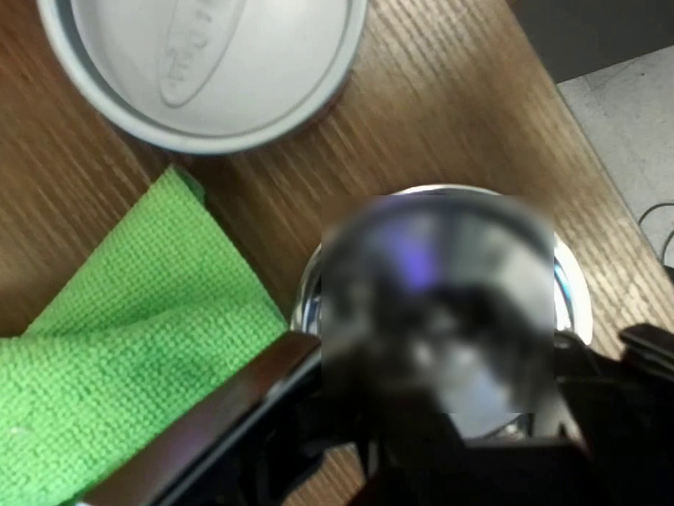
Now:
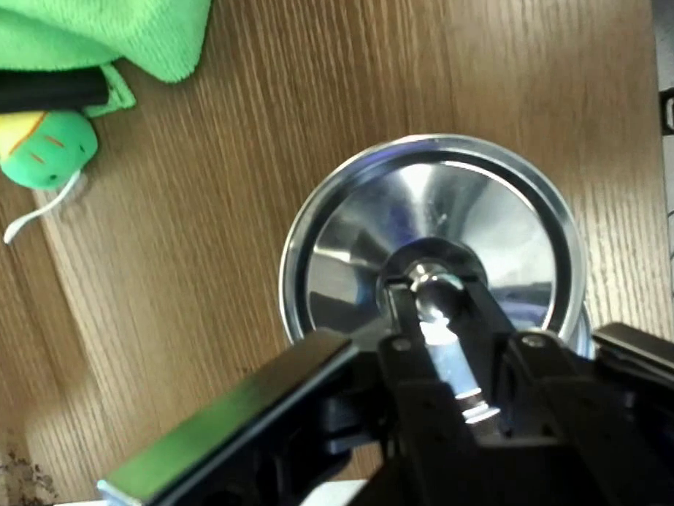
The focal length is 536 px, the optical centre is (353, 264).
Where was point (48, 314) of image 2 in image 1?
out of view
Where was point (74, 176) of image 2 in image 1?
out of view
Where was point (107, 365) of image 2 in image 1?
out of view
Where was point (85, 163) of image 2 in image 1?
out of view
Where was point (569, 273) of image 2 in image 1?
moved
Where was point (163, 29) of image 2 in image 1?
out of view
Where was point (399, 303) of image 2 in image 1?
moved
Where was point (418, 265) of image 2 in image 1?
moved
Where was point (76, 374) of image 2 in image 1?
out of view
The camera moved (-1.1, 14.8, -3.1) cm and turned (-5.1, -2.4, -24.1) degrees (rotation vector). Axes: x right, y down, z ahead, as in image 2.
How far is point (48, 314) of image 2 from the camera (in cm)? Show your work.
Match in image 1: out of view, so can't triangulate
Depth by eye ≈ 28.9 cm
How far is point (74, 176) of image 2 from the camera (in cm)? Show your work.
Match in image 1: out of view, so can't triangulate
Depth by eye ≈ 26.2 cm
